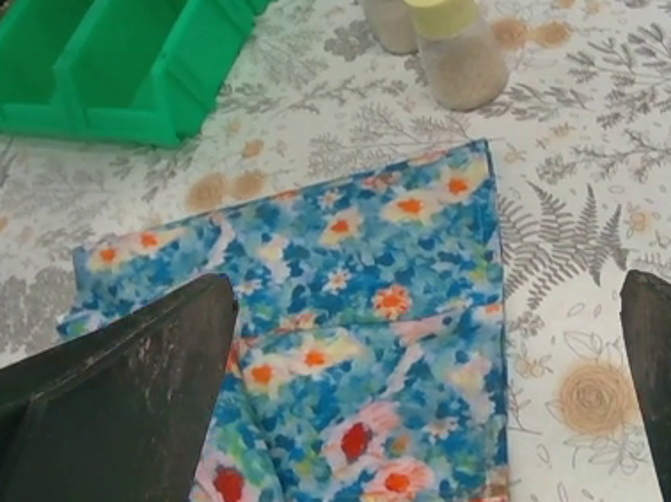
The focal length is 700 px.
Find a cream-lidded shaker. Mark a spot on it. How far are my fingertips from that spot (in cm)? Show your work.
Where the fingertips would meet: at (425, 291), depth ≈ 14.9 cm
Cream-lidded shaker: at (460, 55), depth ≈ 51.3 cm
Ahead = object depth − fingertip depth = 51.3 − 14.9 = 36.4 cm
Right of the fingertips ≈ 2.2 cm
Down from the fingertips ≈ -12.6 cm
Total distance = √(ahead² + right² + down²) = √(36.4² + 2.2² + (-12.6)²) = 38.6 cm
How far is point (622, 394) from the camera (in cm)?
40.5
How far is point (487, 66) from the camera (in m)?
0.530
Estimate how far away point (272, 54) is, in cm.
66.9
